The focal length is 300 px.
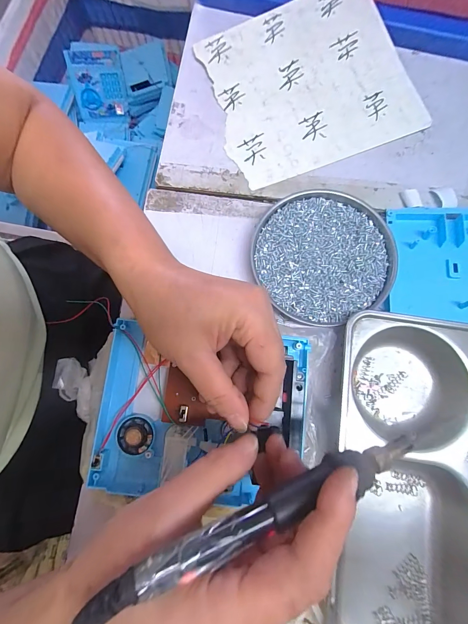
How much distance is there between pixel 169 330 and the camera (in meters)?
0.181

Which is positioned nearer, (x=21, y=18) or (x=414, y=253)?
(x=414, y=253)

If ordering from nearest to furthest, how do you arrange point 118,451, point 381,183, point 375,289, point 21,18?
point 118,451
point 375,289
point 381,183
point 21,18

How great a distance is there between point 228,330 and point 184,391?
0.094 meters

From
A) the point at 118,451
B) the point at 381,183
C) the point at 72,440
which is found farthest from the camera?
the point at 72,440

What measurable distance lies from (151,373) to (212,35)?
0.408m

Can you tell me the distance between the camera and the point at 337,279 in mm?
298

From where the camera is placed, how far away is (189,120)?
350mm

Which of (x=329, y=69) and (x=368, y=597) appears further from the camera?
(x=329, y=69)

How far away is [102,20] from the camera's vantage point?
927mm

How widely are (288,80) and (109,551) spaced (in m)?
0.455

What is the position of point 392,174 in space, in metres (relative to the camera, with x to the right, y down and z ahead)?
(0.172, -0.150, 0.327)

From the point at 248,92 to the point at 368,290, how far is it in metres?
0.269

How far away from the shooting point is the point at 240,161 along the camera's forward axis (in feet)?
1.088

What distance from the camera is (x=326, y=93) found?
34.3 cm

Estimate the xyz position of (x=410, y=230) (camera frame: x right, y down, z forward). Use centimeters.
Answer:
(18.1, -8.4, 30.7)

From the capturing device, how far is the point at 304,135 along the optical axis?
1.106ft

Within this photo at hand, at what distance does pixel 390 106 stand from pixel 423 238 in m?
0.161

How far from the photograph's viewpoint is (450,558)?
26.4 cm

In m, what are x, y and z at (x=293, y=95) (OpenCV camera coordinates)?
(0.069, -0.252, 0.350)

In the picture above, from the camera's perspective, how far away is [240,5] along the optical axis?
378mm

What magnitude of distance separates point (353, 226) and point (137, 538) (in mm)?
300

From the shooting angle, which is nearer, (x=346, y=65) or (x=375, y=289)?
(x=375, y=289)
